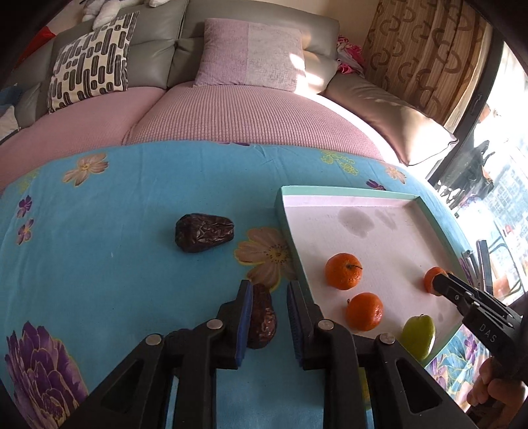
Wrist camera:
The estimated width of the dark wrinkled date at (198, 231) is 3.3 centimetres.
